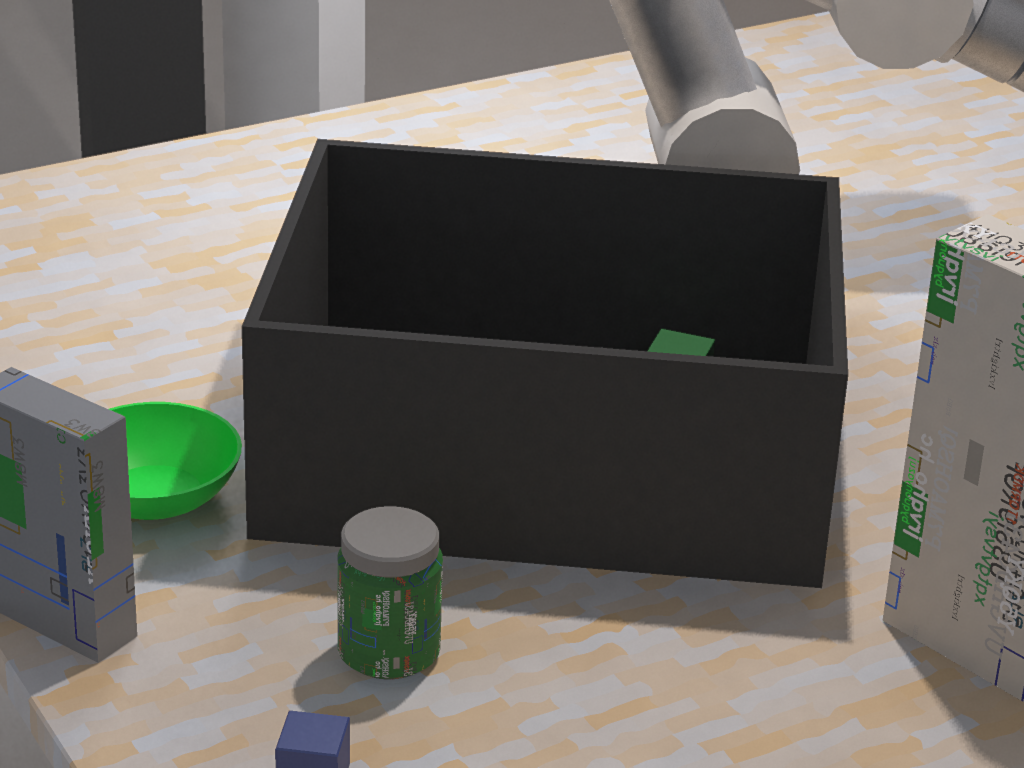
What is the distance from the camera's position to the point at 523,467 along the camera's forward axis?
1.618 metres

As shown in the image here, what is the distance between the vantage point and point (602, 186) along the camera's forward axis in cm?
182.8

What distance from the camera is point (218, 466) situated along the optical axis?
1.719 metres

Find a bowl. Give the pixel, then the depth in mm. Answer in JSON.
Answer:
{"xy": [176, 457], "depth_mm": 1741}

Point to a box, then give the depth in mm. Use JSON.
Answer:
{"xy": [65, 517], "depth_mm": 1499}

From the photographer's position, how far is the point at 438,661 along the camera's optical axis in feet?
5.108

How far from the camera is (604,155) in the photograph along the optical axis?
2.235 m

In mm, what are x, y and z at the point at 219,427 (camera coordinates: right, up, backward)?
(-211, -31, -1729)

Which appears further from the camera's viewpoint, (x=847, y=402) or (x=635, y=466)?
(x=847, y=402)

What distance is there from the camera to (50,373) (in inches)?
73.04

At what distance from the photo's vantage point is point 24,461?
4.921 ft

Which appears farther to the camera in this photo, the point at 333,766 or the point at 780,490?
the point at 780,490

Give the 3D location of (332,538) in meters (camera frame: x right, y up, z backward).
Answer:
(-0.125, -0.107, -1.663)

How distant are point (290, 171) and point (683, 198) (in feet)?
1.604

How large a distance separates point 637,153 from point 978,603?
806 mm

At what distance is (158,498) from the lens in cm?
163.9

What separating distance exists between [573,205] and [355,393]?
31.6cm

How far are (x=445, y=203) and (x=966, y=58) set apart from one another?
0.433m

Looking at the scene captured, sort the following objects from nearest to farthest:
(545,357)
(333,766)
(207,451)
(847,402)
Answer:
(333,766) < (545,357) < (207,451) < (847,402)
